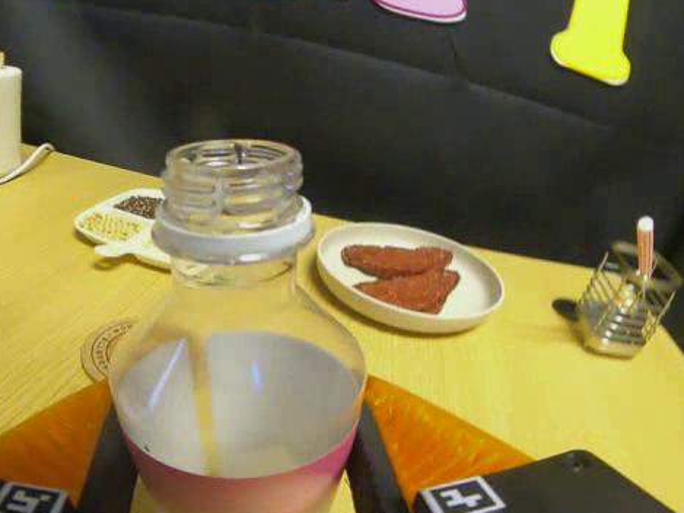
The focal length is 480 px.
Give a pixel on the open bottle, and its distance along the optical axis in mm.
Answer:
[238,366], 97 mm

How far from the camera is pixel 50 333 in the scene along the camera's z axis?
0.280 metres

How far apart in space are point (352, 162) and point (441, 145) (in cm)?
13.5

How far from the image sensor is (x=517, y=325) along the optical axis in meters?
0.438

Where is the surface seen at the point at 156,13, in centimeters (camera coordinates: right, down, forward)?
(-26.2, -40.6, 57.5)

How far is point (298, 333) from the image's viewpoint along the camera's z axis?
0.104m

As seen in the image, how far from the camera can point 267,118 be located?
0.653 metres

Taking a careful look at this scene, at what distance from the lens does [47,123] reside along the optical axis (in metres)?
0.651

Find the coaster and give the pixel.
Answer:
(104, 350)

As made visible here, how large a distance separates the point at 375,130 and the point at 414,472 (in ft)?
2.039

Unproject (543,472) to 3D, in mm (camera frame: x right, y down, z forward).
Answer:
(45, 54, 86)

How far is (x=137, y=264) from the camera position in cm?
39.6

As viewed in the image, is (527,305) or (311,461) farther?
(527,305)

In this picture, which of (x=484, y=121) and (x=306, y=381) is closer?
(x=306, y=381)

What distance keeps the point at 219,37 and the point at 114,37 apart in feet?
0.564

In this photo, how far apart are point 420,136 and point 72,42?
571mm

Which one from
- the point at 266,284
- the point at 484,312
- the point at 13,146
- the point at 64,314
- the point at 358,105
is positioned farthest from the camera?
the point at 358,105

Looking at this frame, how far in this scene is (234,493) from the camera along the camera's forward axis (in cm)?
10.1

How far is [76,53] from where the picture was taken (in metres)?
0.598
